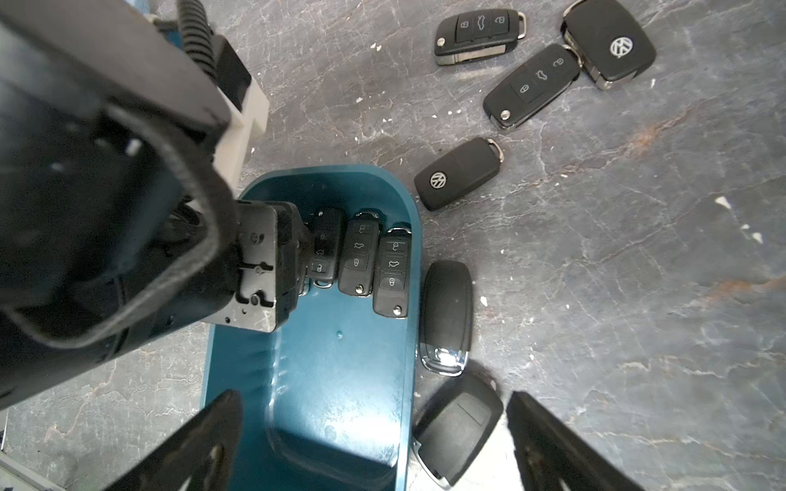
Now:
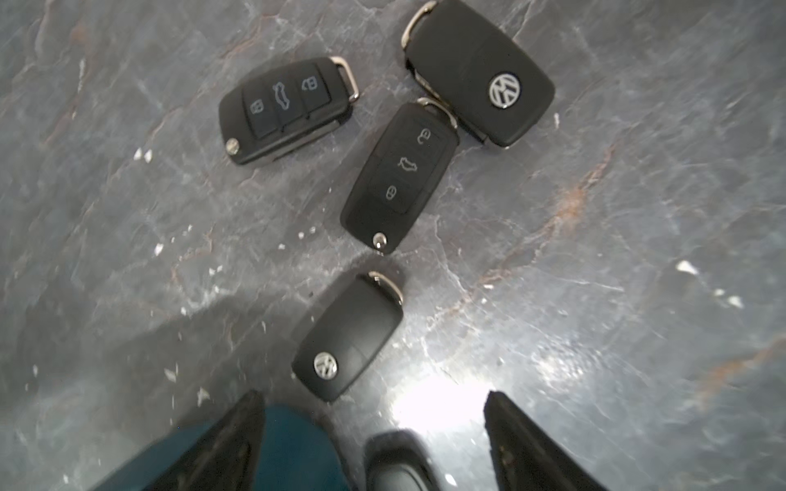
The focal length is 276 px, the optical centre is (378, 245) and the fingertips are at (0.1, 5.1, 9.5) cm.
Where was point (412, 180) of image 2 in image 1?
[540, 84]
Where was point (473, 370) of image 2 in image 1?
[530, 228]
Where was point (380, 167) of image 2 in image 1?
[523, 73]
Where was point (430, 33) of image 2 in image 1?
[584, 9]
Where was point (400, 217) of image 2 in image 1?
[524, 104]
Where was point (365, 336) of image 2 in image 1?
[472, 169]
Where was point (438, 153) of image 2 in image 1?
[563, 74]
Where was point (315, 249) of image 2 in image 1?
[455, 123]
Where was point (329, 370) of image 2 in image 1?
[440, 183]
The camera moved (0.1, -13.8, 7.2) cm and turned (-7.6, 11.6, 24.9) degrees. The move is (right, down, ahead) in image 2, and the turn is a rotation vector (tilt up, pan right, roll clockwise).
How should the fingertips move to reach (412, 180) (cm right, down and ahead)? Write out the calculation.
Same point in image 1: (540, 84)
Lens distortion: small
Corrected for the turn = (540, 84) rotated by (7.6, -11.6, -24.9) degrees = (396, 0)
Parallax in y = 0 - 180 = -180 px
Pixels from centre = 0 - 245 = -245 px
Depth = (focal length * move down - pixels from centre * move ahead) / parallax = (276 * (-13.8) - (-245) * 7.2) / (-180) = (-3808.8 - (-1764)) / (-180) = -2044.8 / (-180) = 11.4 cm
Right of the camera: about 1.4 cm
Down from the camera: about -2.5 cm
From the fingertips = (right, down, depth) - fingertips = (1.4, -2.5, 11.4) - (0.1, 5.1, 9.5) = (1.3, -7.6, 1.9) cm
If I closed now, would that point be between the fingertips? no
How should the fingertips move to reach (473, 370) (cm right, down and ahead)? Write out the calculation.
Same point in image 1: (530, 228)
Lens distortion: small
Corrected for the turn = (530, 228) rotated by (7.6, -11.6, -24.9) degrees = (441, 146)
Parallax in y = 146 - 370 = -224 px
Pixels from centre = 146 - 245 = -99 px
Depth = (focal length * move down - pixels from centre * move ahead) / parallax = (276 * (-13.8) - (-99) * 7.2) / (-224) = (-3808.8 - (-712.8)) / (-224) = -3096 / (-224) = 13.8 cm
Right of the camera: about 4.8 cm
Down from the camera: about 5.8 cm
From the fingertips = (right, down, depth) - fingertips = (4.8, 5.8, 13.8) - (0.1, 5.1, 9.5) = (4.7, 0.7, 4.3) cm
If I closed now, would that point be between the fingertips? no
